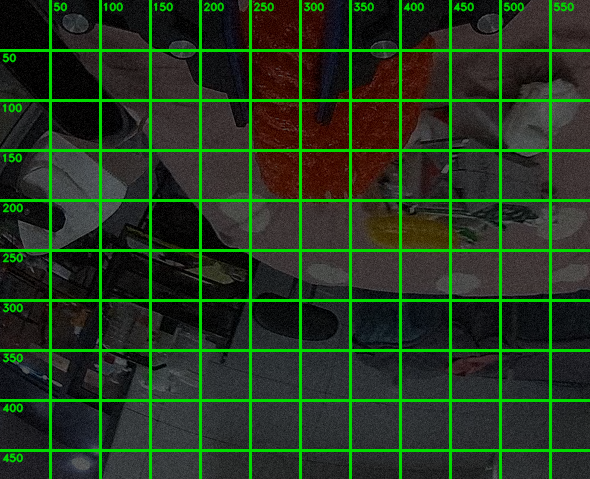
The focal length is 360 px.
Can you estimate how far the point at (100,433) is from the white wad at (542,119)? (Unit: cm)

In the real scene, the white wad at (542,119) and the point at (100,433) are separated by 485.1 cm, point to point.

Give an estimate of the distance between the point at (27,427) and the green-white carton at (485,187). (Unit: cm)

Going straight from the point at (27,427) to the green-white carton at (485,187) covers 513.1 cm.

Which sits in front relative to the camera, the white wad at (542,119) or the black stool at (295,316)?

When the white wad at (542,119) and the black stool at (295,316) are compared by distance to the camera, the closer is the white wad.

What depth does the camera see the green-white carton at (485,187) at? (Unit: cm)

The camera depth at the green-white carton at (485,187) is 18.7 cm.

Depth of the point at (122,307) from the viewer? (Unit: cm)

In camera coordinates, the point at (122,307) has a depth of 83.9 cm.

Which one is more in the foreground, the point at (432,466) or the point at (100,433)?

The point at (432,466) and the point at (100,433) differ in depth, and the closer of them is the point at (432,466).

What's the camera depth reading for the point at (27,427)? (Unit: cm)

Along the camera's viewing axis, the point at (27,427) is 304.2 cm out.

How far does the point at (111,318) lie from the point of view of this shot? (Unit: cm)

From the viewpoint of this photo, the point at (111,318) is 84.1 cm away.

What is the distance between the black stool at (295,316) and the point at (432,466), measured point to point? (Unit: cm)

A string stretched from the black stool at (295,316) to the point at (432,466) would measure 103.1 cm.

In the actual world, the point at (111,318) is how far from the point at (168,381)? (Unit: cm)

The point at (168,381) lies at a distance from the point at (111,318) of about 24.6 cm.

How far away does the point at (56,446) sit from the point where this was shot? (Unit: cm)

Measured from the camera, the point at (56,446) is 307.4 cm away.

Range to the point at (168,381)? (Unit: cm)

In this image, the depth of the point at (168,381) is roughly 92.0 cm.

